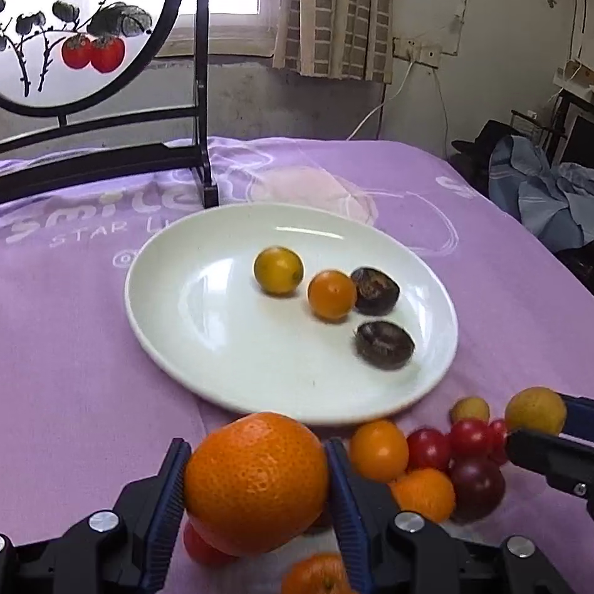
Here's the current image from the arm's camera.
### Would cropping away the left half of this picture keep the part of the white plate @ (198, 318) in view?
No.

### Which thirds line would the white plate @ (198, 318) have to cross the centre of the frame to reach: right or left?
Right.

